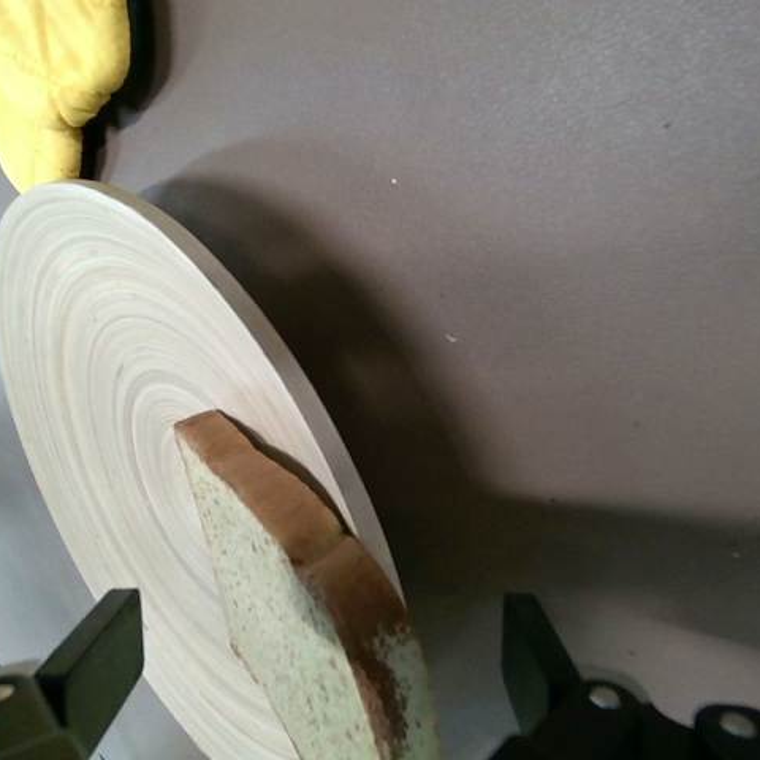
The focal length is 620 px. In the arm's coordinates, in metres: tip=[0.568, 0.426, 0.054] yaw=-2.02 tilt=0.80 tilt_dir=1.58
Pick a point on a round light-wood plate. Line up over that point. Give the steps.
Round light-wood plate: at (127, 333)
Spot straight below the gripper: (327, 605)
Gap right in the picture ≈ -0.159 m
Gap up in the picture ≈ 0.029 m
Picture right, in the arm's axes = (cos(yaw), sin(yaw)) = (cos(-2.02), sin(-2.02)) = (-0.434, -0.901)
Picture up, in the arm's axes = (-sin(yaw), cos(yaw)) = (0.901, -0.434)
Move = gap right * picture right + gap up * picture up = -0.159 * (-0.434, -0.901) + 0.029 * (0.901, -0.434) = (0.095, 0.131) m
Goal = tip + move = (0.568, 0.426) + (0.095, 0.131) = (0.663, 0.557) m
Distance to move = sqrt(0.095^2 + 0.131^2) = 0.162 m
Already lined up (within 0.02 m)? 0.162 >= 0.02, so no
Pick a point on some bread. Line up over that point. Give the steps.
Bread: at (320, 629)
Spot straight below the gripper: (327, 605)
Gap right in the picture ≈ 0.007 m
Gap up in the picture ≈ 0.002 m
Picture right, in the arm's axes = (cos(yaw), sin(yaw)) = (cos(-2.02), sin(-2.02)) = (-0.434, -0.901)
Picture up, in the arm's axes = (-sin(yaw), cos(yaw)) = (0.901, -0.434)
Move = gap right * picture right + gap up * picture up = 0.007 * (-0.434, -0.901) + 0.002 * (0.901, -0.434) = (-0.001, -0.007) m
Goal = tip + move = (0.568, 0.426) + (-0.001, -0.007) = (0.567, 0.419) m
Distance to move = sqrt((-0.001)^2 + (-0.007)^2) = 0.007 m
Already lined up (within 0.02 m)? 0.007 < 0.02, so yes
